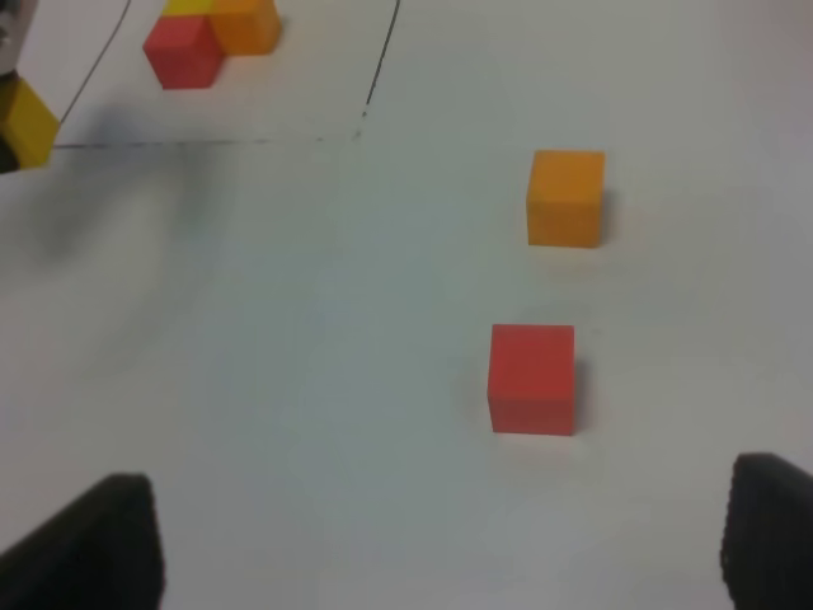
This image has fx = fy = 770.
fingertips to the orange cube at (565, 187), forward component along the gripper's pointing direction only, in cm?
32.3 cm
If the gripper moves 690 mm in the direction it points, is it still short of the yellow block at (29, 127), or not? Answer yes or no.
No
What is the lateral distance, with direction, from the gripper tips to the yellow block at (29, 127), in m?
Left 0.194 m
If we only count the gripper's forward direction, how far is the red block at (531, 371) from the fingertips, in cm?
22.6 cm
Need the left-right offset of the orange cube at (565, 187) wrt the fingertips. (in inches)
Right 3.7 in
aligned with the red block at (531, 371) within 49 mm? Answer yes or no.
No
